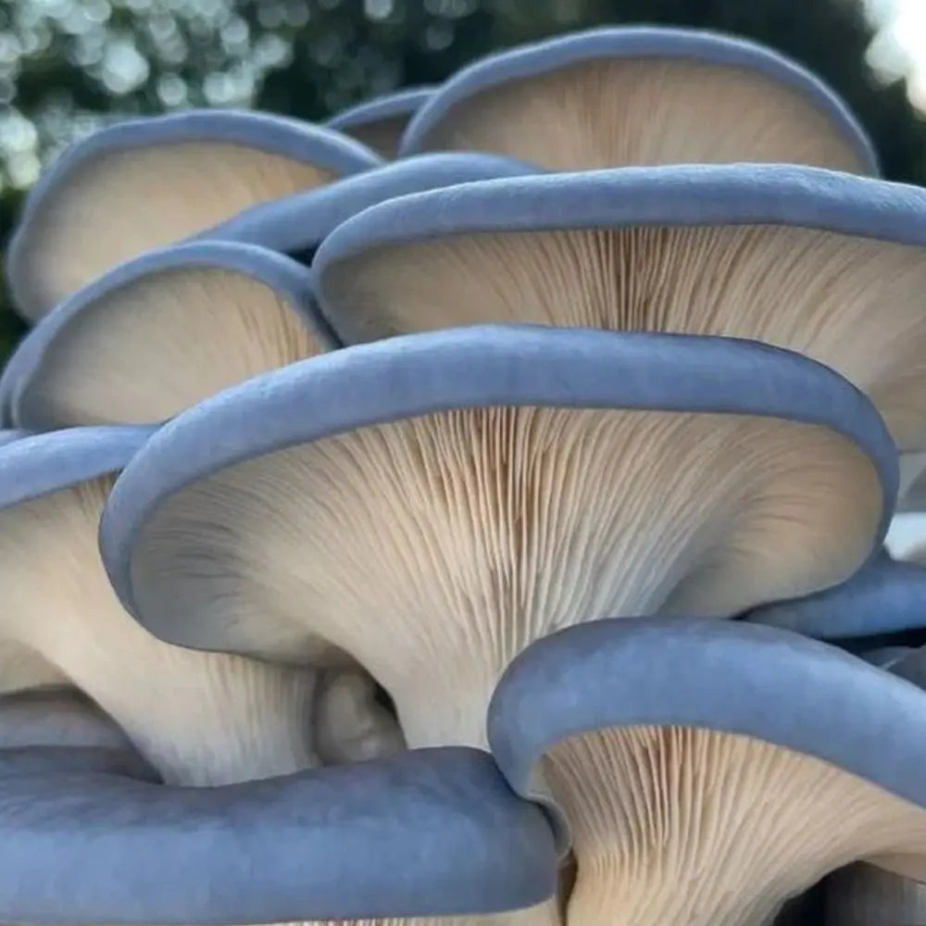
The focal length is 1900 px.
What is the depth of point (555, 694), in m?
0.222
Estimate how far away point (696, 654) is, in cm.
22.0
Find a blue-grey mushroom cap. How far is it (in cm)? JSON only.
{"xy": [468, 386], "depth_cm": 21.8}
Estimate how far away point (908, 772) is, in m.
0.211
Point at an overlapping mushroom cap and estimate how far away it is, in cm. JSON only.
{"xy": [495, 498], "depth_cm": 25.0}
